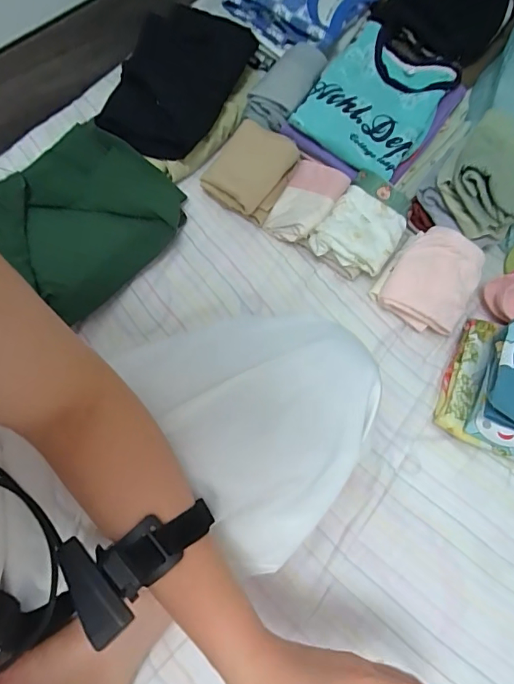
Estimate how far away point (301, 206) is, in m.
0.517
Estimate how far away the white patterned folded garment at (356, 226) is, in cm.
54.0
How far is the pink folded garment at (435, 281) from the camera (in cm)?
50.8
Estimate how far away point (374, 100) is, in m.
0.558
